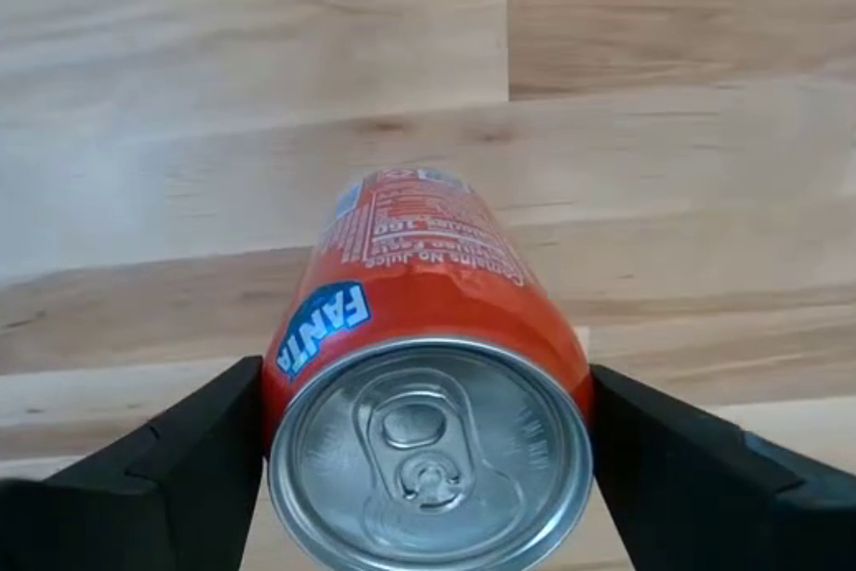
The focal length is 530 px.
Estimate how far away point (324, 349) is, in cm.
8.2
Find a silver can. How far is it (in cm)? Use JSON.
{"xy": [421, 497], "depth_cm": 9.0}
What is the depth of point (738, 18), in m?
0.170
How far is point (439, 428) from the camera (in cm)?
8.5
